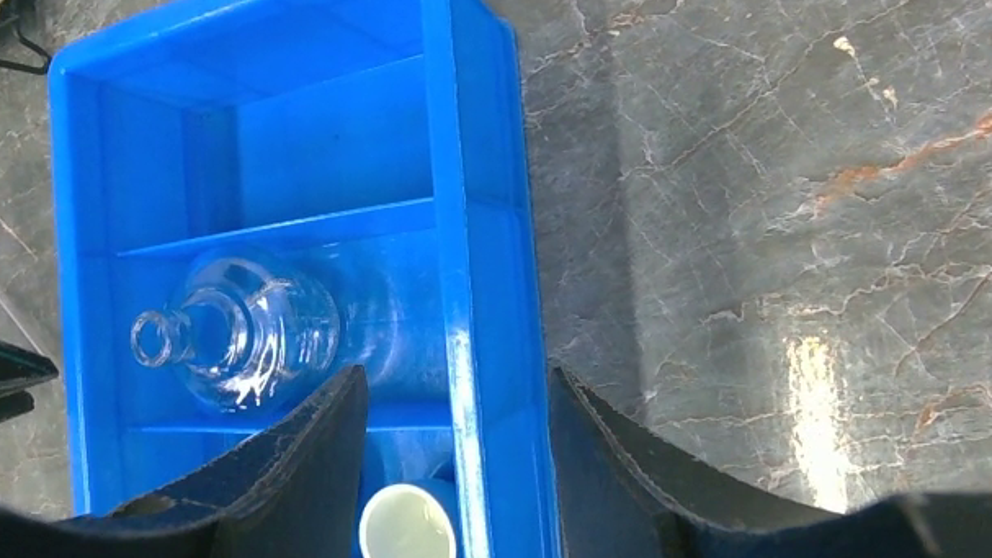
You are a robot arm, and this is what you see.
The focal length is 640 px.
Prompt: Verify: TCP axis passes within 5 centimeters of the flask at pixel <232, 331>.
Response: Nope.

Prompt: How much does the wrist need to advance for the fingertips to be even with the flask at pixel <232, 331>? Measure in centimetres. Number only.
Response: 8.0

